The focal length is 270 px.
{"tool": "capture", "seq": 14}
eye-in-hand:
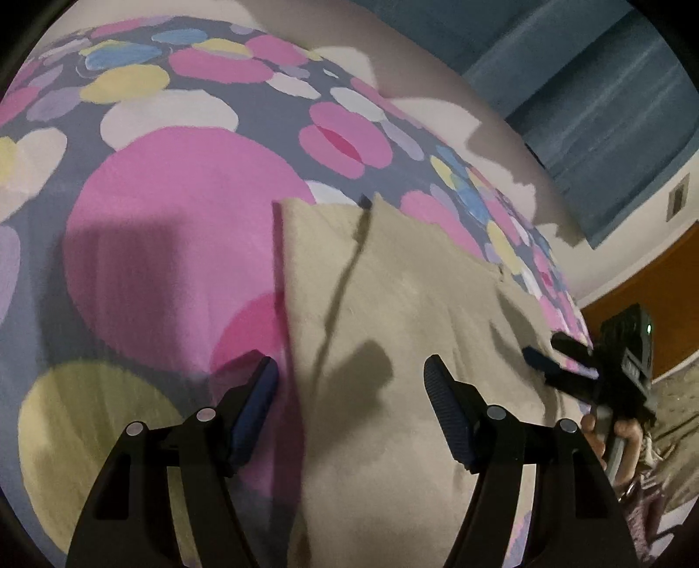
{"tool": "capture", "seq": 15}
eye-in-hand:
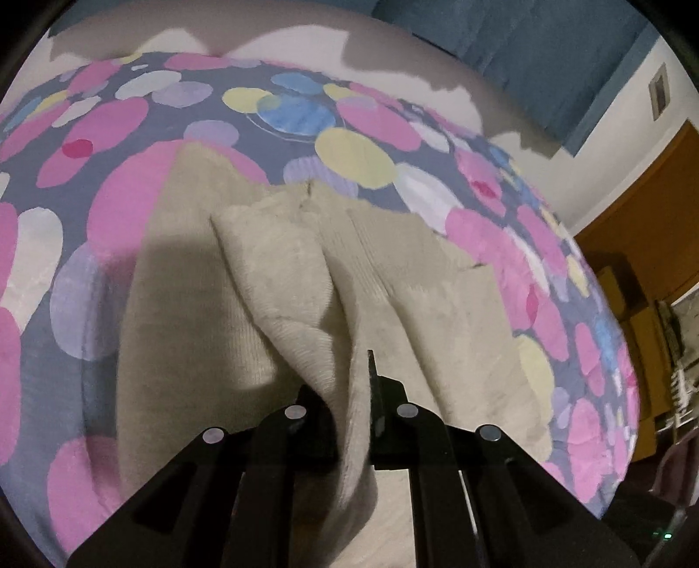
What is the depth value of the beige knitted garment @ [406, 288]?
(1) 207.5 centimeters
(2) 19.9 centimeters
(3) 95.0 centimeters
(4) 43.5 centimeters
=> (2) 19.9 centimeters
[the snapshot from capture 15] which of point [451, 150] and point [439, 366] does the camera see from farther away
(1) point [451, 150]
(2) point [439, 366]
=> (1) point [451, 150]
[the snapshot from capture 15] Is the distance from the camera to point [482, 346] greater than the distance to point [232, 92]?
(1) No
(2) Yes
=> (1) No
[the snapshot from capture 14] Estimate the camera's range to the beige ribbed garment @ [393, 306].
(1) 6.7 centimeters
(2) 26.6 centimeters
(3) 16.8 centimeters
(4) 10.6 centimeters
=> (3) 16.8 centimeters
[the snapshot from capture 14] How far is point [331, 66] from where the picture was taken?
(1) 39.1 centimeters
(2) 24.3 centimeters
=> (1) 39.1 centimeters
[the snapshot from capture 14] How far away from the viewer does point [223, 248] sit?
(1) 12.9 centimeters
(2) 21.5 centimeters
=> (1) 12.9 centimeters
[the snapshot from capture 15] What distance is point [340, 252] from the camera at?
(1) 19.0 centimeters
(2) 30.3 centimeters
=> (1) 19.0 centimeters
